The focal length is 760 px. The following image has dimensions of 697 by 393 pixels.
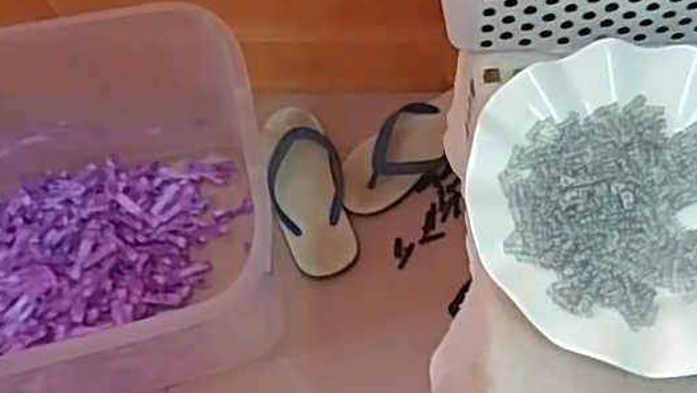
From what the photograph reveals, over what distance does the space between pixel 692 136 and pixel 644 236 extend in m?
0.070

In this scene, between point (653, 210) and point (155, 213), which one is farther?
point (155, 213)

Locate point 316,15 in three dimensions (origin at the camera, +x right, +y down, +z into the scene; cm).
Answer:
(-3.5, -21.8, 92.9)

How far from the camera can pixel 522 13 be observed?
1.339ft

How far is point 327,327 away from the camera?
0.901 metres

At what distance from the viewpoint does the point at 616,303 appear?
0.354 meters

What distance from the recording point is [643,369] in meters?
0.331

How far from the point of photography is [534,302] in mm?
349

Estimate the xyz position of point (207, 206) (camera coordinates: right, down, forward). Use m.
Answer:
(-0.167, 0.012, 0.964)

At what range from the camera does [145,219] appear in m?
0.943

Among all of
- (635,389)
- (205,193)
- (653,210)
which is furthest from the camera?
(205,193)

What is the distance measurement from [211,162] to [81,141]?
0.544 ft

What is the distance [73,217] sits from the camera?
0.936 meters

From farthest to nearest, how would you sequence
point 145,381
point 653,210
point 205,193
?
point 205,193
point 145,381
point 653,210

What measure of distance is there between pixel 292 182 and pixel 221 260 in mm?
126

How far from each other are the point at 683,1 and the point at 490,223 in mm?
163

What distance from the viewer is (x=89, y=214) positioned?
0.939 meters

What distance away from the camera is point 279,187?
950 mm

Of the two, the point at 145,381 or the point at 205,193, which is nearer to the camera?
the point at 145,381

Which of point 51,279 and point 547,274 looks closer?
point 547,274

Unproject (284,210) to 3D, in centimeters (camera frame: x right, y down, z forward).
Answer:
(-7.3, 1.7, 93.7)

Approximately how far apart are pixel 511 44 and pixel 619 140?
0.085 metres
